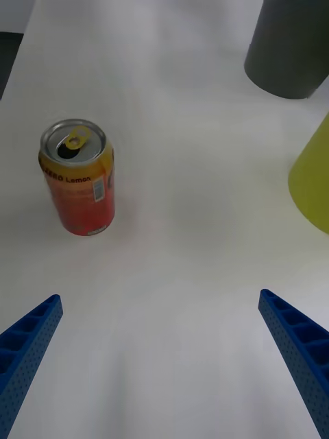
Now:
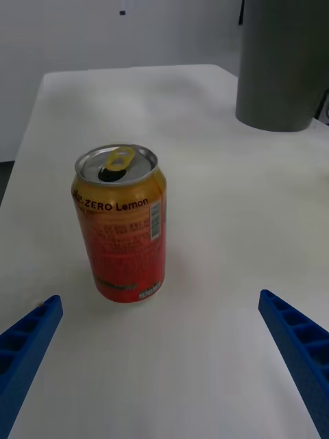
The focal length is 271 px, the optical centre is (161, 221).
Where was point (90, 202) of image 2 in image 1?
[48, 170]
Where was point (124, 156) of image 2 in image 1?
[80, 136]
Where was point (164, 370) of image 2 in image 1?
[91, 286]
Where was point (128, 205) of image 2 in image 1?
[75, 180]
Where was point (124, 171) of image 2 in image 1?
[78, 150]
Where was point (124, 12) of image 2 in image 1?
out of view
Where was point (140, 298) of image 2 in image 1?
[88, 234]
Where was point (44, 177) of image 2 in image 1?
[36, 101]
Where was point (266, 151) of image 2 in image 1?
[252, 117]
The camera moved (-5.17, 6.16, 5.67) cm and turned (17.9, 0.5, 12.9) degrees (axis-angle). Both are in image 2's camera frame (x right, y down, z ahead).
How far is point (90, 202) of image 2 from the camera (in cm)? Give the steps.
Same point in image 1: (48, 170)
Lens distortion: small
Without the rotation = (48, 170) rotated by (-17.9, -0.5, -12.9) degrees = (46, 282)
Shift in y = 282 - 202 = 80 px
Pixels from centre = 282 - 221 = 61 px
Depth = (focal length * move down - pixels from centre * move ahead) / shift = (271 * 6.16 - 61 * 5.67) / 80 = (1669.36 - 345.87) / 80 = 1323.49 / 80 = 16.5 cm
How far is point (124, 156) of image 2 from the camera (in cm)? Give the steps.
Same point in image 1: (80, 136)
Lens distortion: small
Without the rotation = (80, 136) rotated by (-17.9, -0.5, -12.9) degrees = (73, 242)
Shift in y = 242 - 156 = 86 px
Pixels from centre = 242 - 221 = 21 px
Depth = (focal length * move down - pixels from centre * move ahead) / shift = (271 * 6.16 - 21 * 5.67) / 86 = (1669.36 - 119.07) / 86 = 1550.29 / 86 = 18.0 cm
